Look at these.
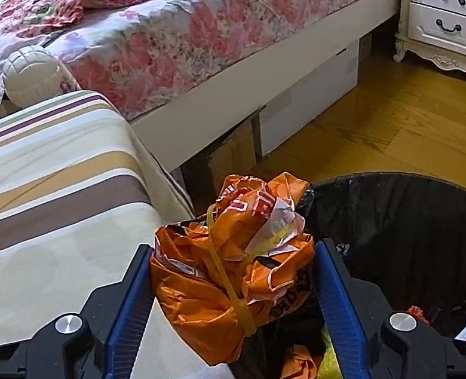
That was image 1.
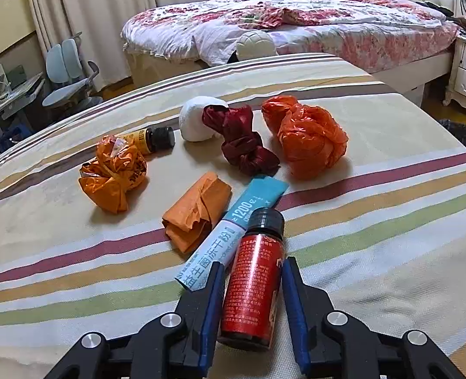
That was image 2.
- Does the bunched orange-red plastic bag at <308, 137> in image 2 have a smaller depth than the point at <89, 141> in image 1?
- yes
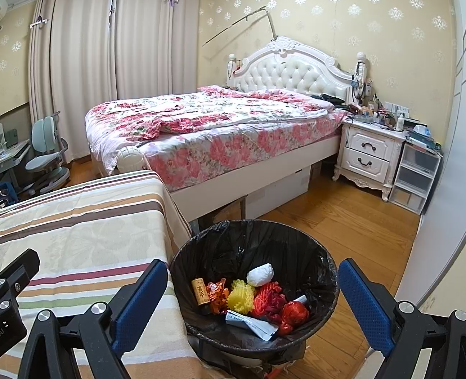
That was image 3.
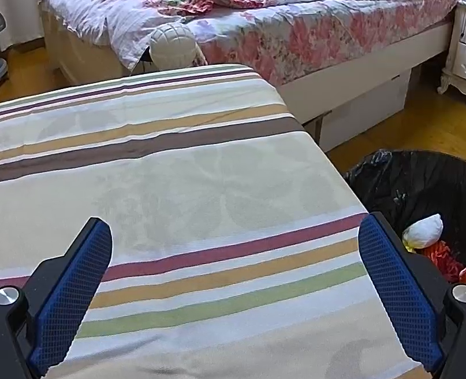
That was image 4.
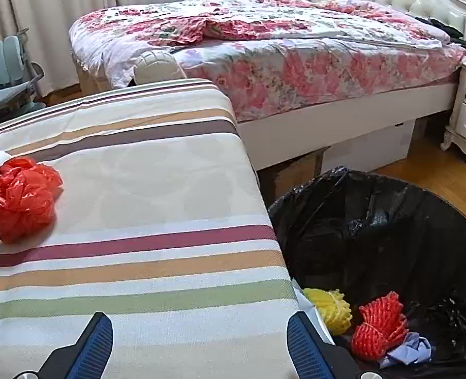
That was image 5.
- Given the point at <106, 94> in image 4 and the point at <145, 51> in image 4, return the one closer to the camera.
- the point at <106, 94> in image 4
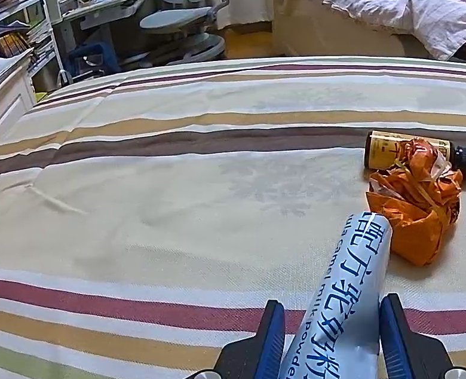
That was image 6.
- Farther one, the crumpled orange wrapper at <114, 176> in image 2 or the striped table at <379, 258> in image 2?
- the crumpled orange wrapper
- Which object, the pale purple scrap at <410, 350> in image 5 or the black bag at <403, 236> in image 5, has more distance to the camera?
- the black bag
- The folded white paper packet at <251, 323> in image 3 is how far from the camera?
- 320 mm
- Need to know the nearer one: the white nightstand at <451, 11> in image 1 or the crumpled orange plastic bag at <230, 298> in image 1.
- the crumpled orange plastic bag
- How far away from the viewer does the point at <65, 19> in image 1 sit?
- 550 mm
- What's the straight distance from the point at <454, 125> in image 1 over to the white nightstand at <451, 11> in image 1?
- 544 mm
